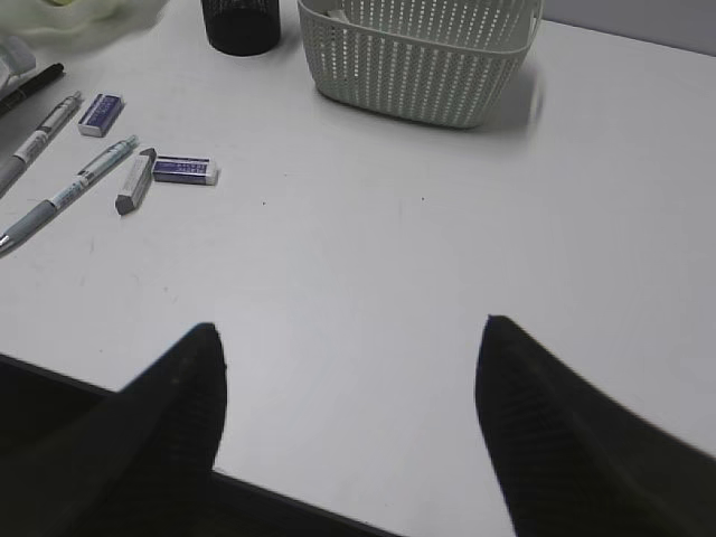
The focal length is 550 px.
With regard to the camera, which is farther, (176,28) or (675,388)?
(176,28)

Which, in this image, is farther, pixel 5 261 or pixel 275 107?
pixel 275 107

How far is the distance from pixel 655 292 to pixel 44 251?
17.74 inches

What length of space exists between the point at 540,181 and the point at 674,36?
0.299 m

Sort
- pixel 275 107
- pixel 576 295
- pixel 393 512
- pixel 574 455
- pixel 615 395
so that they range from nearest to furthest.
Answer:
pixel 574 455 < pixel 393 512 < pixel 615 395 < pixel 576 295 < pixel 275 107

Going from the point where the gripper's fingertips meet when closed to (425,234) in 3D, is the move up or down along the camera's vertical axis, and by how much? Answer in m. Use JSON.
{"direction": "up", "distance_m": 0.036}

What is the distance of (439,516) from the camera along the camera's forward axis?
0.310m

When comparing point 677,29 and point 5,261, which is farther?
point 677,29

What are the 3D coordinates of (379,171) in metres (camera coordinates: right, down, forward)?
(0.017, -0.066, 0.473)

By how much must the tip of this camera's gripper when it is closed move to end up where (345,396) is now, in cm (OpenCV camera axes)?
(-0.9, 6.9, 22.7)

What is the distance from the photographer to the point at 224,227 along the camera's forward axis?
425 mm

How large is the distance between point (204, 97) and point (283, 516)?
37.1 cm

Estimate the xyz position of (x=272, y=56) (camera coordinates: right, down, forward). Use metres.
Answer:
(-0.091, -0.196, 0.566)

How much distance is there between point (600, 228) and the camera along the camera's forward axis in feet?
1.465

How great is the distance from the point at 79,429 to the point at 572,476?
6.9 cm

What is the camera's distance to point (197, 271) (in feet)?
1.311

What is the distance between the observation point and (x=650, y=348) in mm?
382

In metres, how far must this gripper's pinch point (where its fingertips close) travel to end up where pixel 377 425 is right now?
0.233

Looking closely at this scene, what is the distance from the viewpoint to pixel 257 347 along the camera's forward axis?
0.366 m

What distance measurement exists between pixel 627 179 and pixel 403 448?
1.033 ft

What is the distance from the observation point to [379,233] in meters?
0.431

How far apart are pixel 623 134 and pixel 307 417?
0.396 m

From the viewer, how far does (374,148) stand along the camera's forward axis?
0.492 metres

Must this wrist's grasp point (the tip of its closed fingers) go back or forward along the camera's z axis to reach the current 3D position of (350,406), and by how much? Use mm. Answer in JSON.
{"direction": "forward", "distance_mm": 224}

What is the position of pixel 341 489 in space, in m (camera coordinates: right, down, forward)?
(-0.011, 0.138, 0.316)

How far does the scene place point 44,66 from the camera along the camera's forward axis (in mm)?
532

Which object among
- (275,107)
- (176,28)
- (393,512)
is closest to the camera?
(393,512)
